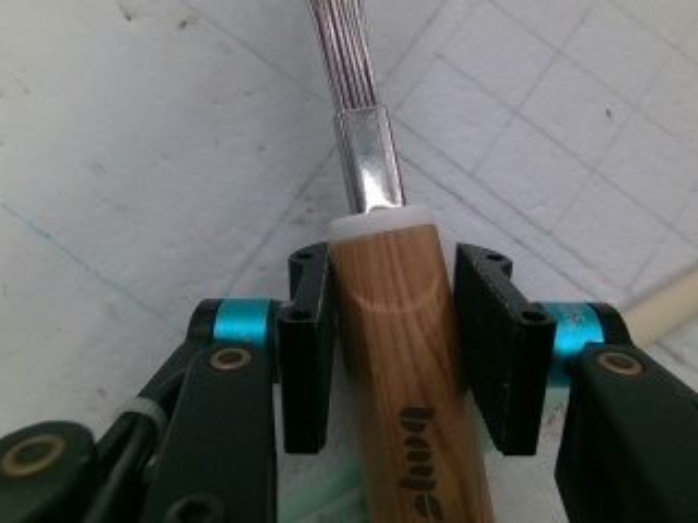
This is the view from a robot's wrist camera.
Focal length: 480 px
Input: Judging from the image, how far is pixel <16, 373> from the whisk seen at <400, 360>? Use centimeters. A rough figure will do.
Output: about 9 cm
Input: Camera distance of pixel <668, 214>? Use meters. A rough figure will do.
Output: about 0.12 m
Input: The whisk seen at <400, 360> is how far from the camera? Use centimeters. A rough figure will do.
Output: about 8 cm
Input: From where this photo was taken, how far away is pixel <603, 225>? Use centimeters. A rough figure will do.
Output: about 12 cm
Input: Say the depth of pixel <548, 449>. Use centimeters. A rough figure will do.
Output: about 11 cm
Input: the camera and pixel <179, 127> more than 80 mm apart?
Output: yes
